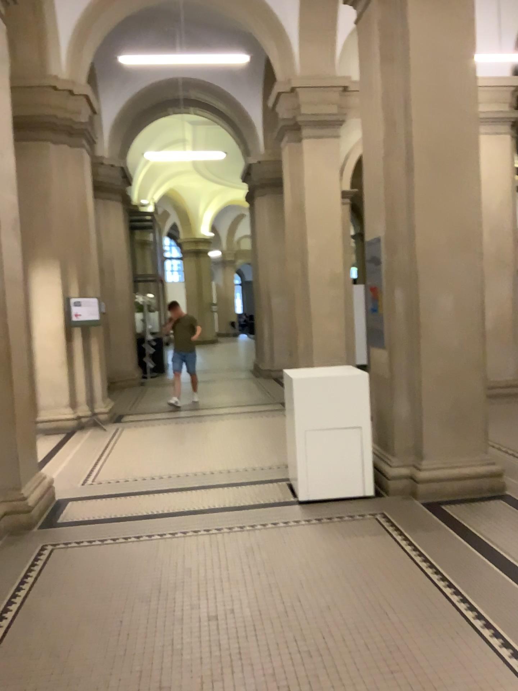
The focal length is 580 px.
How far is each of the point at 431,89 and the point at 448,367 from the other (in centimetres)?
214

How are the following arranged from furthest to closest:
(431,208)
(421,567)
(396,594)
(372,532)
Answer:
(431,208) → (372,532) → (421,567) → (396,594)

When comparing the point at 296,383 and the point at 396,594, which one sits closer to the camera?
the point at 396,594

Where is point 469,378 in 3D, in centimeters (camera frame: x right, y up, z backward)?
(165, -27, -457)

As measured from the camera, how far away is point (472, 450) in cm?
464

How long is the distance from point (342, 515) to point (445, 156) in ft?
9.23

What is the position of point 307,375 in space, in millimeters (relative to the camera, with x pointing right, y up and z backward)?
(371, -247, -4523)

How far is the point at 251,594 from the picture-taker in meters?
3.14

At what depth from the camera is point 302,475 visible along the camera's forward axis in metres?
4.53

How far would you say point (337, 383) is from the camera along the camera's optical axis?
14.8 ft

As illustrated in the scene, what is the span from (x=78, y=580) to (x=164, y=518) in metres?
1.00

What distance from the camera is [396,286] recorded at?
15.2 ft

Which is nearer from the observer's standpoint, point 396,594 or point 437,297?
point 396,594

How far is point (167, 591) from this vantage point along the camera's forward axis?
3211mm

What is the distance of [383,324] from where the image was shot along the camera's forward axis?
4746 millimetres

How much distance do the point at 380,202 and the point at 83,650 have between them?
384cm

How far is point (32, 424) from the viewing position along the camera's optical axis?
15.3 feet

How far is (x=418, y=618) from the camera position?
9.23 ft

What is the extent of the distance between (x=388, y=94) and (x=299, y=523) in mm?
3369

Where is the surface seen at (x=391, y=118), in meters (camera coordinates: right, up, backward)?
(1.03, 1.77, -4.57)

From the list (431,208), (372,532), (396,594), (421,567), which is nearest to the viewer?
(396,594)

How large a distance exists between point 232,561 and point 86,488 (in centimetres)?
170
